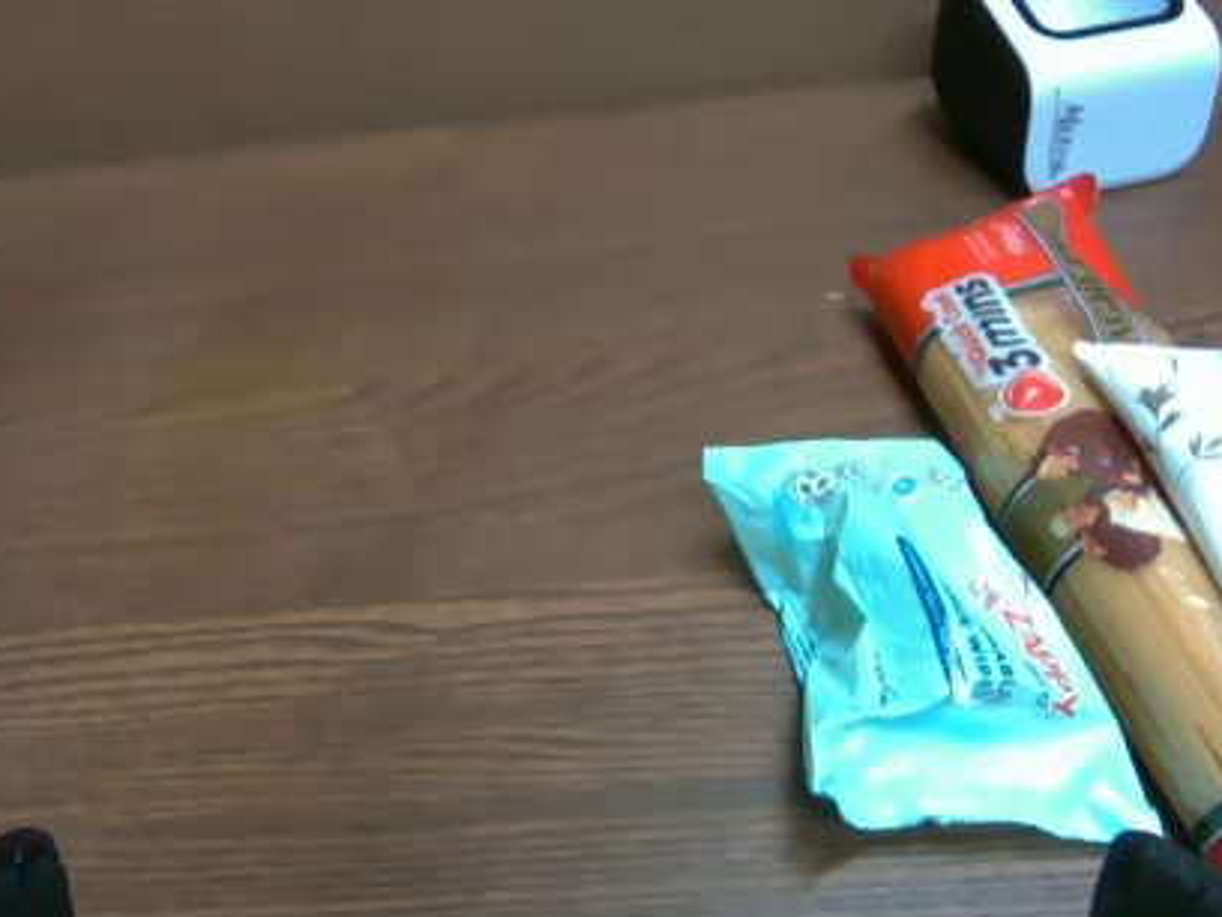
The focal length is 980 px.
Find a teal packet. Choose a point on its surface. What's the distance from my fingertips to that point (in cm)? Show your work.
Where the fingertips would meet: at (551, 887), depth ≈ 9.5 cm
Teal packet: at (959, 720), depth ≈ 23.5 cm
Ahead = object depth - fingertip depth = 23.5 - 9.5 = 14.0 cm
Right of the fingertips ≈ 9.7 cm
Down from the fingertips ≈ 0.9 cm
Distance = √(ahead² + right² + down²) = √(14.0² + 9.7² + 0.9²) = 17.1 cm
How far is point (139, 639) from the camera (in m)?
0.312
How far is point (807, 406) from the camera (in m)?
0.361
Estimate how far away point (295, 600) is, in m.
0.317
